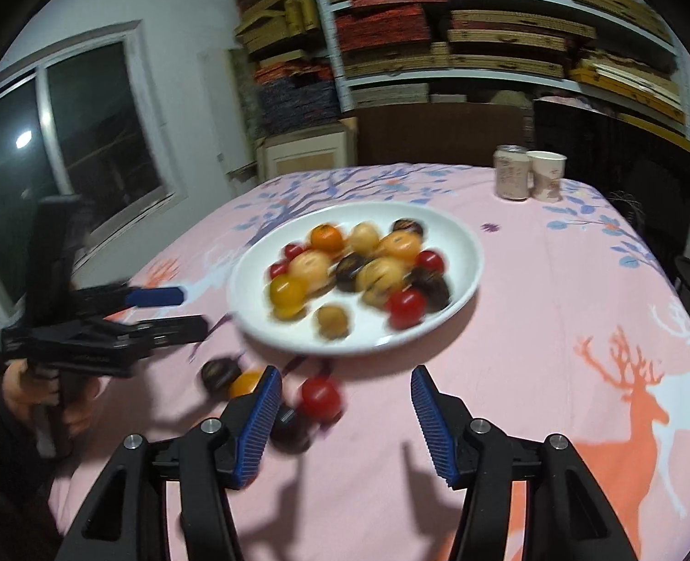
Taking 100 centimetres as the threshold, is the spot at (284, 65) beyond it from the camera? Yes
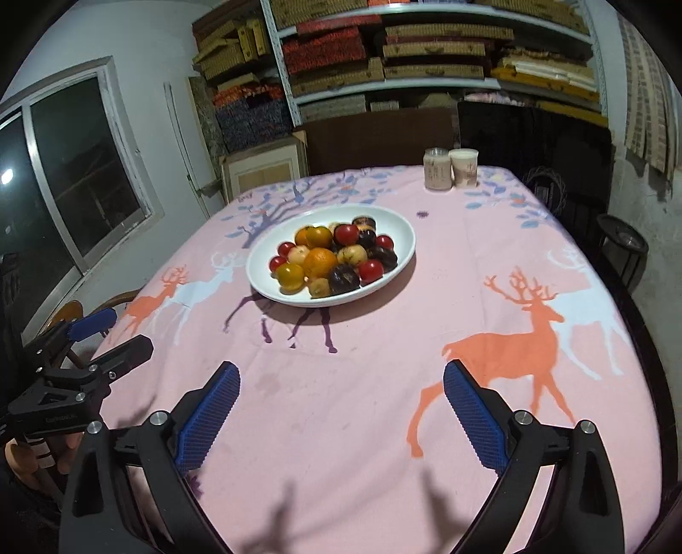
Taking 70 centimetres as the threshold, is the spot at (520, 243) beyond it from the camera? No
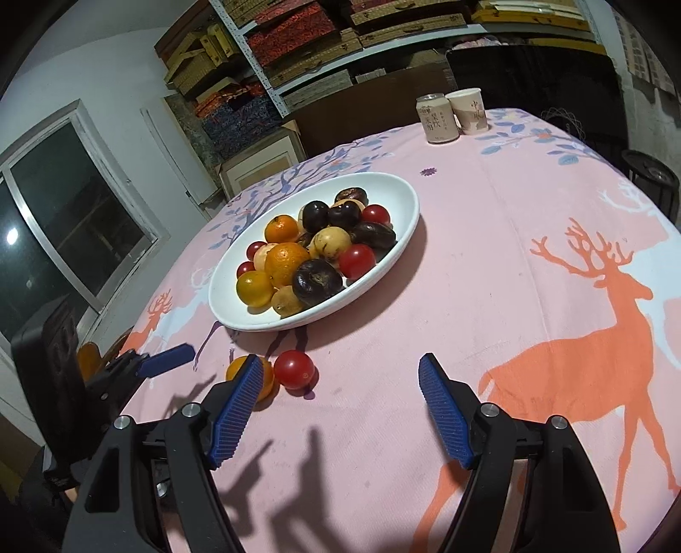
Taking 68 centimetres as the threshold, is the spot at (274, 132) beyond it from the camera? Yes
